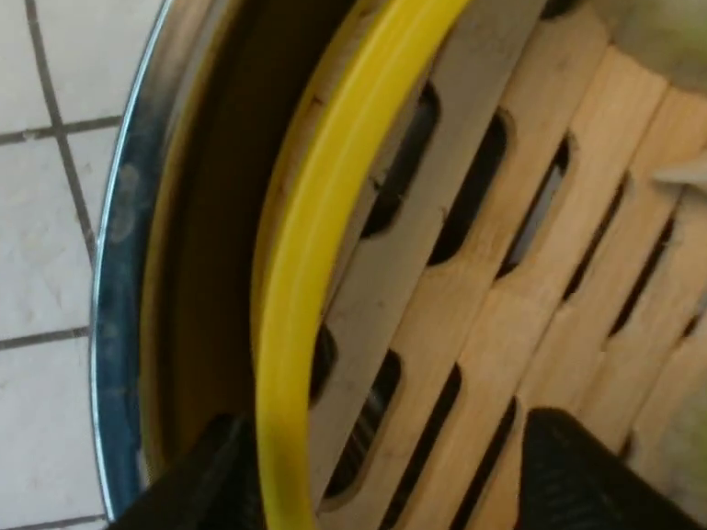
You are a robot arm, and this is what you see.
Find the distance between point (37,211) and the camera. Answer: Approx. 18.9 centimetres
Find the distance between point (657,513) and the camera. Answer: Approx. 8.7 centimetres
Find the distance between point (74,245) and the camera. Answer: Approx. 19.0 centimetres
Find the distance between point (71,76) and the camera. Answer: Approx. 18.3 centimetres
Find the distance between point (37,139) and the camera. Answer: Approx. 18.6 centimetres
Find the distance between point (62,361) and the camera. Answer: Approx. 19.5 centimetres
